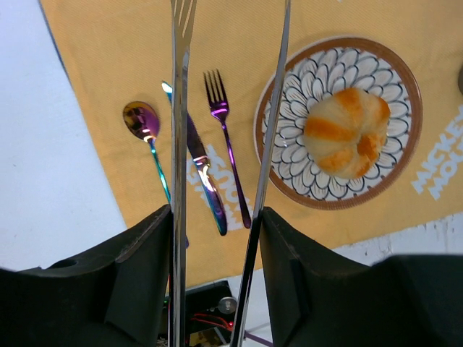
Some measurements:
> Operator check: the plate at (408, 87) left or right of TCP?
Right
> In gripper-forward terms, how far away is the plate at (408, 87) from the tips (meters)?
Roughly 0.214 m
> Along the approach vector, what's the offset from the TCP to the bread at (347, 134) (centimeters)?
Roughly 15.7 cm
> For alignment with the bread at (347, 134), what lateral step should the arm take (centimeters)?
Right: 13.7 cm
